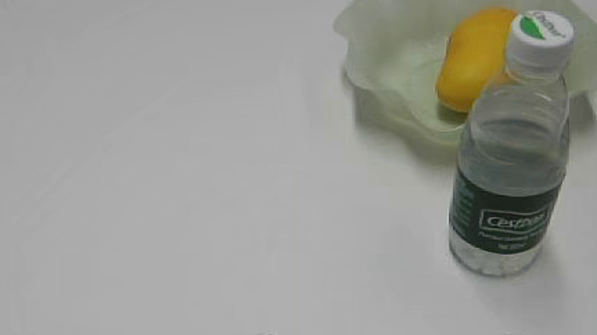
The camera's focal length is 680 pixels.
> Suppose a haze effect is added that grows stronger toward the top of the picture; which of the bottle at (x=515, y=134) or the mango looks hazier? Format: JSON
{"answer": "the mango"}
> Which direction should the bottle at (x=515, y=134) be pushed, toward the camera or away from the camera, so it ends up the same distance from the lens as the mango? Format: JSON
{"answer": "away from the camera"}
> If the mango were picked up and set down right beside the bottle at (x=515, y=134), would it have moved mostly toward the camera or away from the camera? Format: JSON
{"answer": "toward the camera"}
